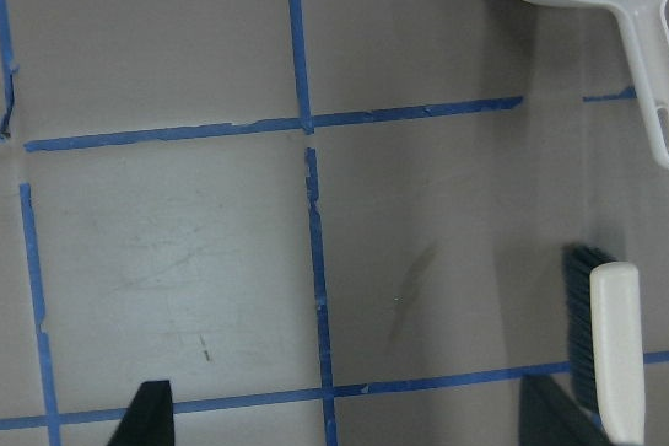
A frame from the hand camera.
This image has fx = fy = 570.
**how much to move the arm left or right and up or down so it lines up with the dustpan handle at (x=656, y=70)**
right 0.245 metres, then up 0.114 metres

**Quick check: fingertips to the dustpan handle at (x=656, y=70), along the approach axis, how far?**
0.267 metres

